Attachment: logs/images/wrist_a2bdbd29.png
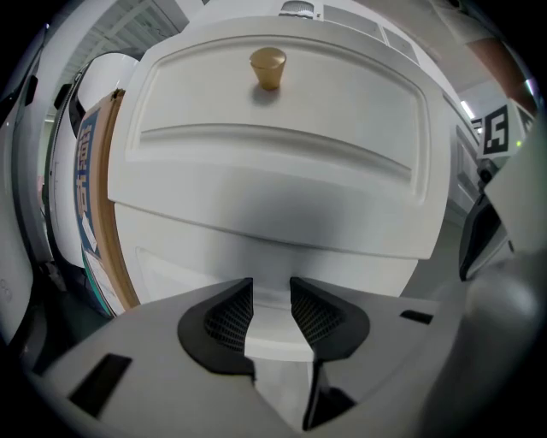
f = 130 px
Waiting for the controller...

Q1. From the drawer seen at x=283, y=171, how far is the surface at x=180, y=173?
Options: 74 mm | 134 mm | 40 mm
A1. 74 mm

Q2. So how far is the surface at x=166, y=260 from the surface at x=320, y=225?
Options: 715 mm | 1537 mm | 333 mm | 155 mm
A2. 155 mm

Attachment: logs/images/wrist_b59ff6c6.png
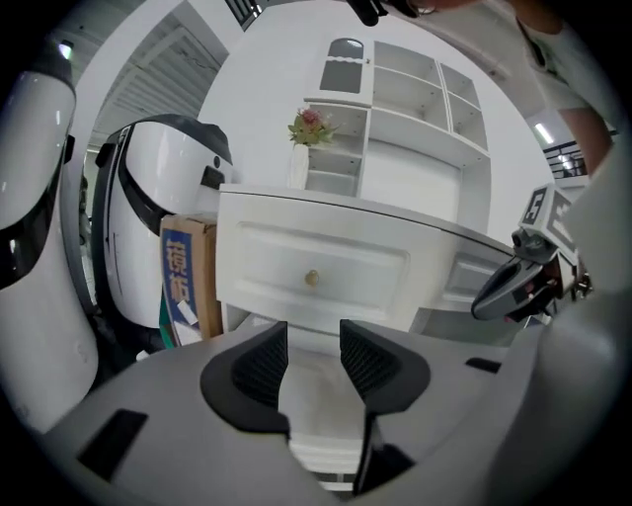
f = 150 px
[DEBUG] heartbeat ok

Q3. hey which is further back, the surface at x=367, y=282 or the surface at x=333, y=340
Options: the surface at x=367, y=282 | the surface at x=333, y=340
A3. the surface at x=333, y=340

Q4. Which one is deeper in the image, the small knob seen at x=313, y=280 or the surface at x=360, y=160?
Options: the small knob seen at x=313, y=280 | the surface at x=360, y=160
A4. the surface at x=360, y=160

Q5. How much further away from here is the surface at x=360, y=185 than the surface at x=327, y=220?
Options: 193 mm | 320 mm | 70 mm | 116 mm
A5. 320 mm

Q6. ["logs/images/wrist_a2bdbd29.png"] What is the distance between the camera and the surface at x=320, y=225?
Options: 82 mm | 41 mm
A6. 82 mm

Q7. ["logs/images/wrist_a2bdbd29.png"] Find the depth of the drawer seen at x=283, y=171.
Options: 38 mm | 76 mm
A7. 76 mm

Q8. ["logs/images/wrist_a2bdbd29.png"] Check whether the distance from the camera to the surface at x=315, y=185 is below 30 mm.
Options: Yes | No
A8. No

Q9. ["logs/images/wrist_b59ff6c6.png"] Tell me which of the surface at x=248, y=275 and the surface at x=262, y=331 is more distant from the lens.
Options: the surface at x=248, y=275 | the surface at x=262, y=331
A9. the surface at x=248, y=275

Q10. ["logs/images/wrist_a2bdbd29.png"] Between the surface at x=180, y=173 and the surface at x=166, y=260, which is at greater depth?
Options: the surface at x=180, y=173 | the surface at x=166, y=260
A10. the surface at x=166, y=260

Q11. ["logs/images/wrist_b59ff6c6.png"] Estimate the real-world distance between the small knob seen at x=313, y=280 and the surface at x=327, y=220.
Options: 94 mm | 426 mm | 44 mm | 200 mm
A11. 94 mm

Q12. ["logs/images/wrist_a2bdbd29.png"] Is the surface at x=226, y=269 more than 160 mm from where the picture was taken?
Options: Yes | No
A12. No

